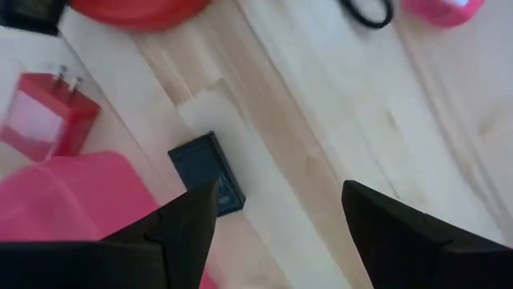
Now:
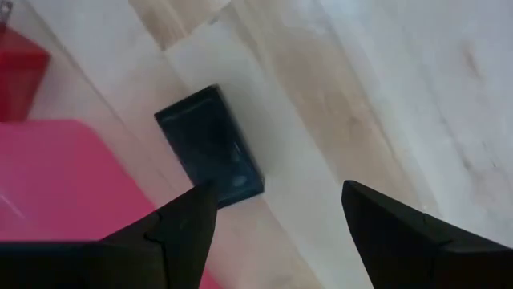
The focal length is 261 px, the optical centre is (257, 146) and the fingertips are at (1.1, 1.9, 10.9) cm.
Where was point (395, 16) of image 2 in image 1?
[335, 88]
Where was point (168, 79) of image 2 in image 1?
[178, 126]
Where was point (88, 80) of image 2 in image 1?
[124, 125]
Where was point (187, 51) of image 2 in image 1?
[192, 108]
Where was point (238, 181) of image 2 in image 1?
[223, 199]
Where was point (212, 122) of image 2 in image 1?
[208, 157]
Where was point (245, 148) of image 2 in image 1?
[230, 176]
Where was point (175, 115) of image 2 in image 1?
[182, 152]
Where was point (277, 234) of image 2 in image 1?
[254, 240]
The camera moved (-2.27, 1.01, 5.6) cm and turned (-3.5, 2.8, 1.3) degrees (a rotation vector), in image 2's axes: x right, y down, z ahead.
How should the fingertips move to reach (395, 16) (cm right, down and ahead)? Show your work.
Same point in image 1: (335, 88)
Lens distortion: small
Corrected for the turn = (335, 88) rotated by (3.5, -2.8, -1.3) degrees = (321, 70)
Shift in x = 321 - 395 = -74 px
Pixels from centre = 321 - 257 = 64 px
Depth = (focal length * move right - pixels from centre * move ahead) / shift = (261 * (-2.27) - 64 * 5.6) / (-74) = (-592.47 - 358.4) / (-74) = -950.87 / (-74) = 12.8 cm
Right of the camera = (x - centre x) * depth / focal length = (395 - 257) * 12.8 / 261 = 6.8 cm
Down from the camera = (y - centre y) * depth / focal length = (16 - 146) * 12.8 / 261 = -6.4 cm
Offset = (right, down, depth) - fingertips = (6.8, -6.4, 12.8) - (1.1, 1.9, 10.9) = (5.7, -8.3, 1.9) cm
Between the fingers? no
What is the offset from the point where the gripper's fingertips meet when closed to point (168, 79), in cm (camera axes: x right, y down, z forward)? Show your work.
Same point in image 1: (178, 126)
Lens distortion: small
Corrected for the turn = (178, 126) rotated by (3.5, -2.8, -1.3) degrees = (163, 111)
Shift in y = 111 - 79 = 32 px
Pixels from centre = 111 - 146 = -35 px
Depth = (focal length * move down - pixels from centre * move ahead) / shift = (261 * 1.01 - (-35) * 5.6) / 32 = (263.61 - (-196)) / 32 = 459.61 / 32 = 14.4 cm
Right of the camera = (x - centre x) * depth / focal length = (168 - 257) * 14.4 / 261 = -4.9 cm
Down from the camera = (y - centre y) * depth / focal length = (79 - 146) * 14.4 / 261 = -3.7 cm
Offset = (right, down, depth) - fingertips = (-4.9, -3.7, 14.4) - (1.1, 1.9, 10.9) = (-6.0, -5.6, 3.5) cm
Between the fingers? no
